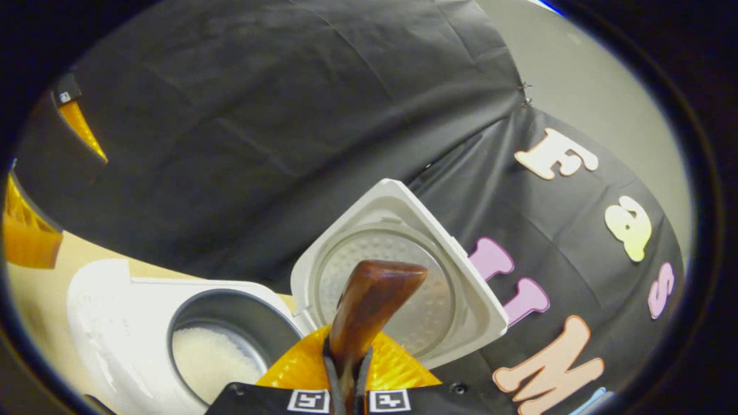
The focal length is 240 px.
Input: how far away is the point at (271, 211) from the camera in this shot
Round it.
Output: About 0.64 m.
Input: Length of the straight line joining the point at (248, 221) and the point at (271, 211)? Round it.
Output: My estimate is 0.09 m.
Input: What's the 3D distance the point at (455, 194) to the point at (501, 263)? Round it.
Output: I'd say 0.28 m.
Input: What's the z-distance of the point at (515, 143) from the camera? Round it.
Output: 0.74 m.
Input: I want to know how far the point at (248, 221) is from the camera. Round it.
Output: About 0.64 m from the camera.
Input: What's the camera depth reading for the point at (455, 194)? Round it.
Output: Somewhere near 0.70 m.
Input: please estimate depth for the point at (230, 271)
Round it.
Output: The point at (230, 271) sits about 0.66 m away.
